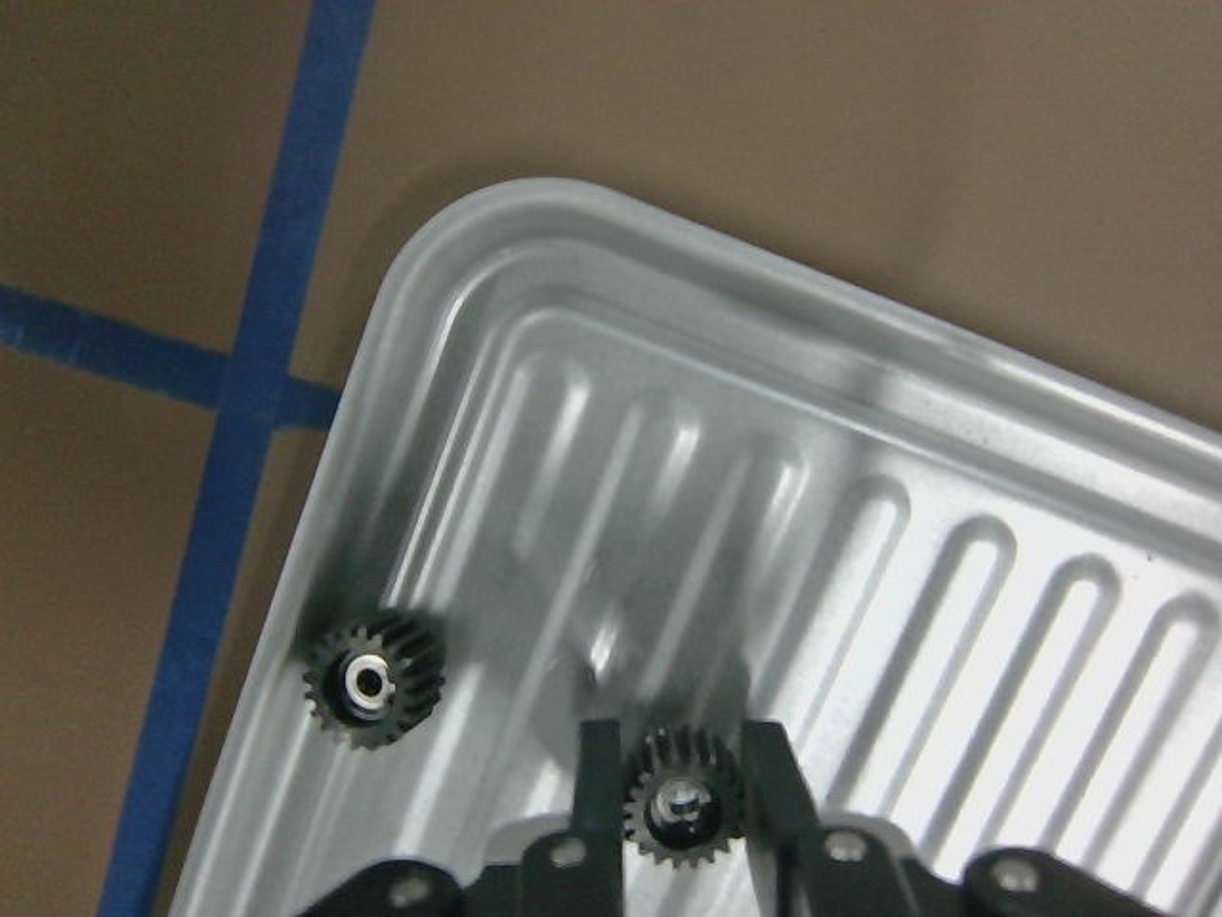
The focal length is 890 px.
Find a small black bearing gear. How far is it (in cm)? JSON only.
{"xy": [375, 679], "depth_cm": 15.2}
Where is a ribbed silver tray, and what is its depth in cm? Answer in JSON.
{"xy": [684, 478], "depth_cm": 15.5}
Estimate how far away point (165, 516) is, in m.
0.16
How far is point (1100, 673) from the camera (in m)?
0.16
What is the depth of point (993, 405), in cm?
15.2
